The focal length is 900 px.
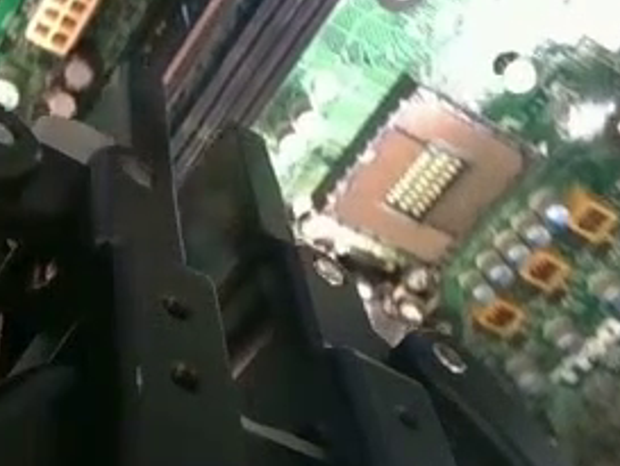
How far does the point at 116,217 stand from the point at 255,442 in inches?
1.25

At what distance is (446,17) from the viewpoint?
0.22m

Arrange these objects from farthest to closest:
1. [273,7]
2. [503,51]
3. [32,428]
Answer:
[503,51] > [273,7] > [32,428]

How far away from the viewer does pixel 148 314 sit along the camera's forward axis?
8.7 cm

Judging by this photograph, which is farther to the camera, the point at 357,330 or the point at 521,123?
the point at 521,123

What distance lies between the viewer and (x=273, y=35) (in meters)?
0.20

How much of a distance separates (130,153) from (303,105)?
0.10m

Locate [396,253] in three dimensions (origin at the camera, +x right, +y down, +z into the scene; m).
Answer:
(0.022, 0.005, 0.252)

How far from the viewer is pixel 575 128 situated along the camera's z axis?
24.3 cm

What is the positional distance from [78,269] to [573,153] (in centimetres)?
17.7

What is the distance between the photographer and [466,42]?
223 millimetres

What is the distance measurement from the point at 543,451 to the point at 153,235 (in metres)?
0.05

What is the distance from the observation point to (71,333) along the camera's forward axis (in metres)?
0.10

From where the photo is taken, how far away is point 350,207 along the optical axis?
0.24 meters

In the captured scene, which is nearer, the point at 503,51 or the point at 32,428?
the point at 32,428

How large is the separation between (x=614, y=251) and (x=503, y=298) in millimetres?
33

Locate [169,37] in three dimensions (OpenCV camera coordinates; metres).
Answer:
(-0.029, -0.041, 0.185)

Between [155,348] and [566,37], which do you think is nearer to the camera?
[155,348]

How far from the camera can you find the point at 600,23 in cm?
22.8

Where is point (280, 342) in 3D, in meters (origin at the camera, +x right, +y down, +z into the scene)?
(-0.004, 0.013, 0.106)

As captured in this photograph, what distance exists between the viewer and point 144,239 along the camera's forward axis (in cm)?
10.0

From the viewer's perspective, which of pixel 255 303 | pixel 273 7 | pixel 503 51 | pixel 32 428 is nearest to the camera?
pixel 32 428
